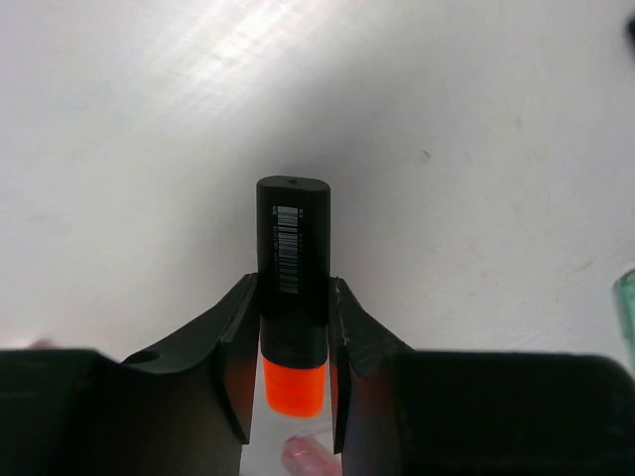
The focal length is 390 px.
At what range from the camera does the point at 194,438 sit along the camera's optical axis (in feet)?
0.21

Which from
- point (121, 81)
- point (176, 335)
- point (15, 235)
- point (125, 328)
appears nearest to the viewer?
point (176, 335)

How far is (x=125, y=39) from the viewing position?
145 millimetres

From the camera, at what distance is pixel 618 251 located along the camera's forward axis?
0.19m

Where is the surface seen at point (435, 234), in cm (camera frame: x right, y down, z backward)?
(5.8, -0.3, -18.2)

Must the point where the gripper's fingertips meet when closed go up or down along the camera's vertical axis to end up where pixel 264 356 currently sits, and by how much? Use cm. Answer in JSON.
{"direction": "down", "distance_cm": 2.7}

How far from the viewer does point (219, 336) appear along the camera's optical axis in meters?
0.09

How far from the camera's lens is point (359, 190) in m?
0.17

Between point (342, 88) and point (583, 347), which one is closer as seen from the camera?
point (342, 88)

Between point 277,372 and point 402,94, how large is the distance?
0.397 ft

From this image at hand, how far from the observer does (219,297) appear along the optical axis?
189mm

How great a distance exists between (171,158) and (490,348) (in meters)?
0.19

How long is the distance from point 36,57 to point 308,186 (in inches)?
4.61

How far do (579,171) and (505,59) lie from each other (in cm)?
6.2

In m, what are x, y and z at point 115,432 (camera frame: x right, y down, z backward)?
(-0.021, 0.021, -0.042)

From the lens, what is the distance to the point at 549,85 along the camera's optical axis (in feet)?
0.52

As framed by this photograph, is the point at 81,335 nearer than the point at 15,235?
No

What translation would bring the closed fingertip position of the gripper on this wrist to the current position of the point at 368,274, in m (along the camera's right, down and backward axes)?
(0.034, -0.001, -0.039)

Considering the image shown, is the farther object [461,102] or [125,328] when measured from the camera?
[125,328]

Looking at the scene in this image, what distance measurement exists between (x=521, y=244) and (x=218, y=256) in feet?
0.47

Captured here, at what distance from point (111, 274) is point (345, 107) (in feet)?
0.43

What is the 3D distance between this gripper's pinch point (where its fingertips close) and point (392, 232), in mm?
57

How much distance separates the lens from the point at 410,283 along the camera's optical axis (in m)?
0.19

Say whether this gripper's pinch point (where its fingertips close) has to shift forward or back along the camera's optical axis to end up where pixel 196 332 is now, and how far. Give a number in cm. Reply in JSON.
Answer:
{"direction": "back", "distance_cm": 5.9}

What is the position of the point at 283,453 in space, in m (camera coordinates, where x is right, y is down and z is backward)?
(-0.016, 0.126, -0.229)

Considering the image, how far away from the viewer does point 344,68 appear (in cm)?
15.2

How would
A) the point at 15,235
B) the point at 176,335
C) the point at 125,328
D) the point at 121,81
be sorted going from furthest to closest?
the point at 125,328, the point at 15,235, the point at 121,81, the point at 176,335
